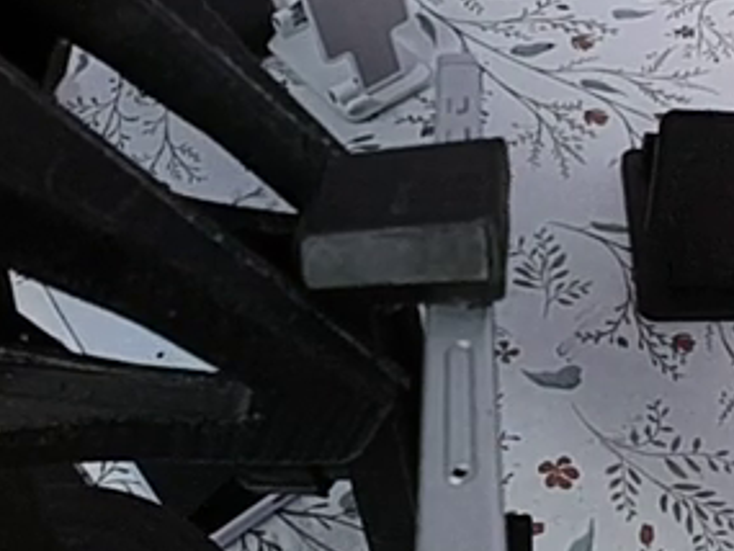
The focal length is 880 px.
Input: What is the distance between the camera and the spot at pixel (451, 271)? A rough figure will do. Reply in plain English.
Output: About 4 in from the camera.
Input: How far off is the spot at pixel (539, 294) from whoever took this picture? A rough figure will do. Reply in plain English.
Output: The depth is 17 in.
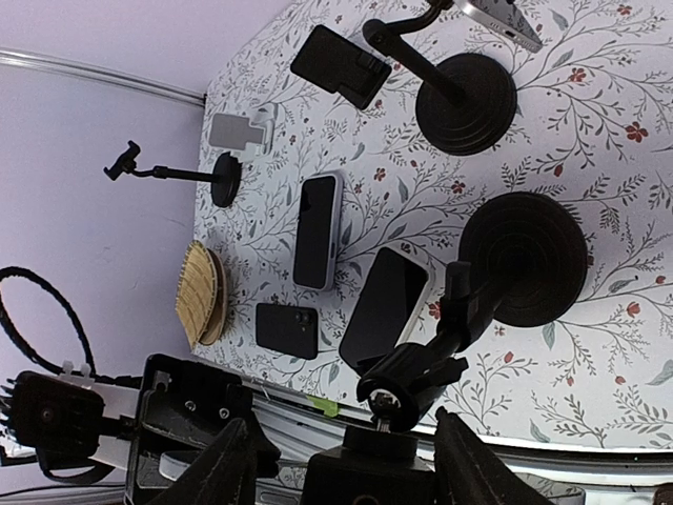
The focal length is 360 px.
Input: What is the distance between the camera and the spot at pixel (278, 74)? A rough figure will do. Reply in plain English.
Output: About 24 in from the camera.
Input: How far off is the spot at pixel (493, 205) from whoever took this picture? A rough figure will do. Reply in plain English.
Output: The depth is 11 in.
